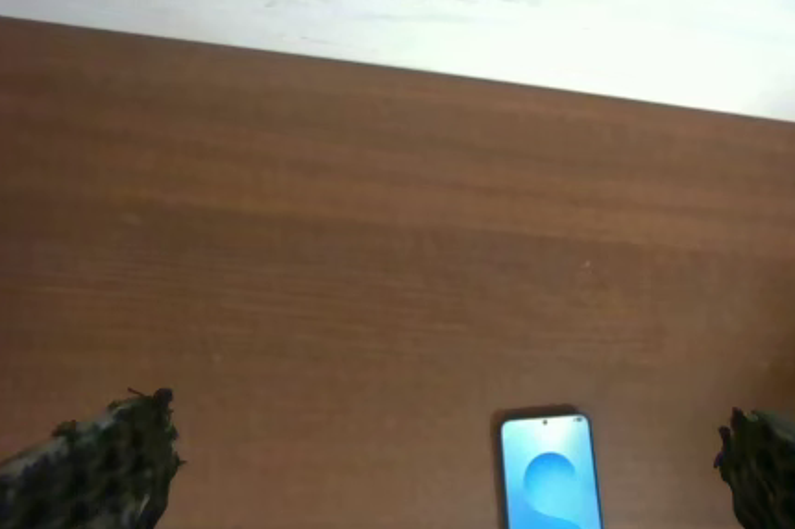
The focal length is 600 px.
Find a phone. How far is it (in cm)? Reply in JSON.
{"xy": [548, 461], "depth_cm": 46.8}
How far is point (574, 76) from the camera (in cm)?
56.1
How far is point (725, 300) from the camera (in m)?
0.552
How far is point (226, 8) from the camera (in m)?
0.482
